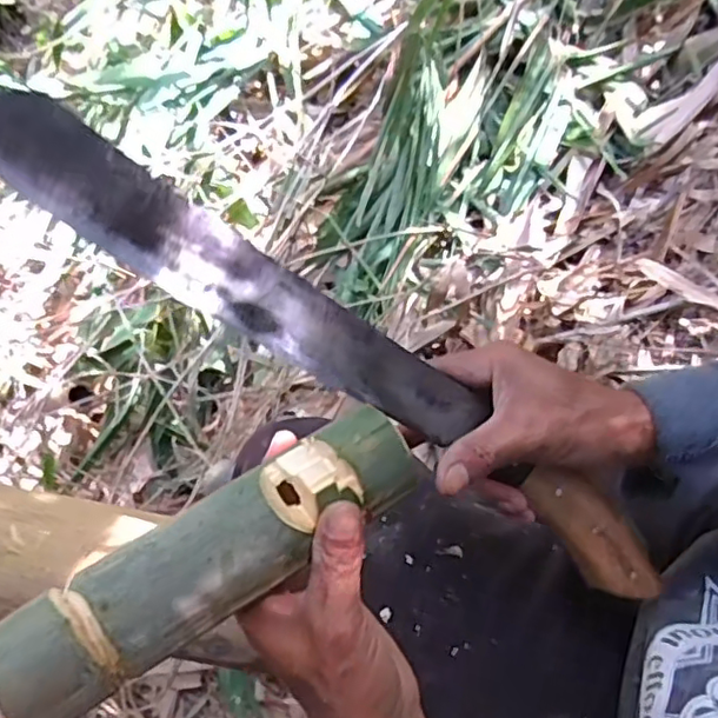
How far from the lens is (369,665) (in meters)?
0.303

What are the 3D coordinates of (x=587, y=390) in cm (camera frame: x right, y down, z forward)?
(12.0, 1.6, 35.4)

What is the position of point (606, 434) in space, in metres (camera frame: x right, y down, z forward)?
(0.126, 0.039, 0.344)

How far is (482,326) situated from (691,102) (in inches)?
21.63

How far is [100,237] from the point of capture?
12.58 inches

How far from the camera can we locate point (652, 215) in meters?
1.208

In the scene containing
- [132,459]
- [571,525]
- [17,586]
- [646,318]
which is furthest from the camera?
[132,459]

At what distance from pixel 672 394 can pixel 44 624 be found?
310 mm

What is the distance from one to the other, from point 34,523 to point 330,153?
139.2 centimetres

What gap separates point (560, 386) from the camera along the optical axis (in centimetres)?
35.2

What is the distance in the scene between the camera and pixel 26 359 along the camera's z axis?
5.853 ft

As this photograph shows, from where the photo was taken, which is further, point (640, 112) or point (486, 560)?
point (640, 112)

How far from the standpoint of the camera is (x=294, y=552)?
308mm

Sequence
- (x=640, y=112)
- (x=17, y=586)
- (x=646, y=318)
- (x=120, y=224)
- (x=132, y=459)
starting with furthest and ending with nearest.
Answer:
(x=132, y=459)
(x=640, y=112)
(x=646, y=318)
(x=17, y=586)
(x=120, y=224)

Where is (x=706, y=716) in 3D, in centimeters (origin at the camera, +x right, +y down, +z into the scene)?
(16.2, 16.6, 30.6)

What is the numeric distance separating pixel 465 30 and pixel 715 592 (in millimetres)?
1361

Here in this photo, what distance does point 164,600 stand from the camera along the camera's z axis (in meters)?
0.282

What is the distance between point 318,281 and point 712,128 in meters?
0.845

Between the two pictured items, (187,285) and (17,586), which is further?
(17,586)

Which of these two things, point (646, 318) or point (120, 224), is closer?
point (120, 224)

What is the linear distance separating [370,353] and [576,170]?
1089mm

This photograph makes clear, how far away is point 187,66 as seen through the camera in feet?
5.873

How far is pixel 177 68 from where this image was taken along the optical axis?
1.770m
